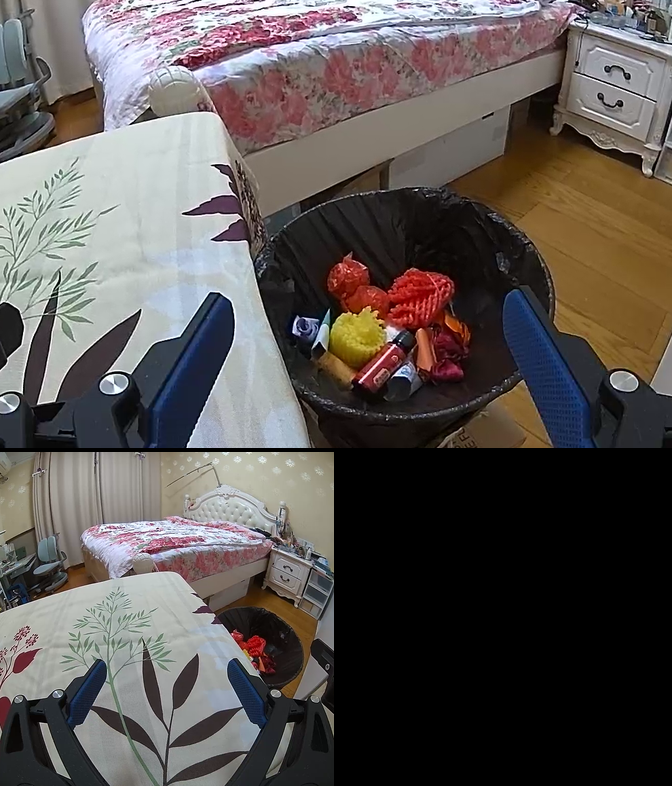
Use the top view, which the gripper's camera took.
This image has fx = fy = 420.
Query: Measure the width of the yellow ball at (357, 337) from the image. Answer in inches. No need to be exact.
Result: About 2 in.
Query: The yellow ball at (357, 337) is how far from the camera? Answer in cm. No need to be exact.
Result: About 36 cm.
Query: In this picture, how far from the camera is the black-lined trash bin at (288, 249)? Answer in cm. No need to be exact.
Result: About 40 cm.
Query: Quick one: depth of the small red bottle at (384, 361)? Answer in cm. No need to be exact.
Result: About 35 cm.
